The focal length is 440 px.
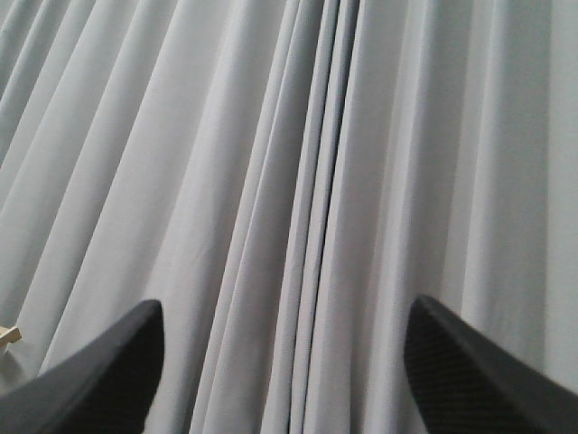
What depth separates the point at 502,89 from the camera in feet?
2.088

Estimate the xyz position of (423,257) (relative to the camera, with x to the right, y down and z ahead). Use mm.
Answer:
(186, 71, 631)

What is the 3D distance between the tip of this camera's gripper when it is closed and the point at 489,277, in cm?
53.0

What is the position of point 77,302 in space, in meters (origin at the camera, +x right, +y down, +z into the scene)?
(-0.404, 0.178, 0.836)

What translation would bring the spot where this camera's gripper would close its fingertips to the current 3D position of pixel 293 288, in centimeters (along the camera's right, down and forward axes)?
(0.0, 9.2, 55.6)

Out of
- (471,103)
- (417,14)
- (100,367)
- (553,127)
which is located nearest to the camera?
(100,367)

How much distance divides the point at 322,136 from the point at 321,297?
256 mm

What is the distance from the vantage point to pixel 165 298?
0.776 m

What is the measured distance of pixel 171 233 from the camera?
86.6 cm

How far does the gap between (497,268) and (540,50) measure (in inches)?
13.26

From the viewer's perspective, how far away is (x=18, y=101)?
110.4 centimetres

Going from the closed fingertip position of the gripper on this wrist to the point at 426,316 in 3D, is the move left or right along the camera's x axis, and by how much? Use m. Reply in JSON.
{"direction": "right", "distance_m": 0.030}

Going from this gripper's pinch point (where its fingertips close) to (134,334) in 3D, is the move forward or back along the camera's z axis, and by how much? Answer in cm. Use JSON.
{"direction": "back", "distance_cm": 2.6}

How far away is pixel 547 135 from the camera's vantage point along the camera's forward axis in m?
0.631

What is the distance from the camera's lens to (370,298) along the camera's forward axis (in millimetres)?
666

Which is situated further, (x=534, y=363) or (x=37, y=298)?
(x=37, y=298)

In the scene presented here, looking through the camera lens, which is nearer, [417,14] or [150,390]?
[150,390]

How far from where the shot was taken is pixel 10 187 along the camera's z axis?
1019mm

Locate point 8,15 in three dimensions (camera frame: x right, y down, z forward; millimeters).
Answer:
(-755, -509, 1182)

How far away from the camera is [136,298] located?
85.3 cm

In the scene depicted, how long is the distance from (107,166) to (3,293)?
34.1 cm

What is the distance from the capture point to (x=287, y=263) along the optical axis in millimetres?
689

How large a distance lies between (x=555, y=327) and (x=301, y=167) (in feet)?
1.355

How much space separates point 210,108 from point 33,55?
1.955 ft

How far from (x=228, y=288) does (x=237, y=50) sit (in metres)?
0.457

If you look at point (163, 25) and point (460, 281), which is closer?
point (460, 281)

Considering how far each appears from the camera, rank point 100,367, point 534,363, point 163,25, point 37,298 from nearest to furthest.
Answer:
point 100,367
point 534,363
point 37,298
point 163,25
